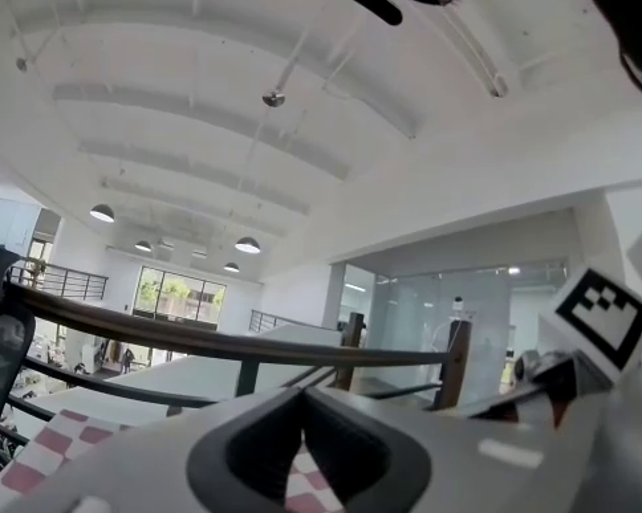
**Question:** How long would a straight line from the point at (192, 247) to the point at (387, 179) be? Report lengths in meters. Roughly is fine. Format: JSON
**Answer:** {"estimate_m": 5.1}

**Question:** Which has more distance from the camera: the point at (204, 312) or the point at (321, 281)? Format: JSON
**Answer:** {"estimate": "point at (204, 312)"}

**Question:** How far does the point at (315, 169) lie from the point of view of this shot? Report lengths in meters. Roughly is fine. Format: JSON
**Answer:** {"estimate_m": 3.5}

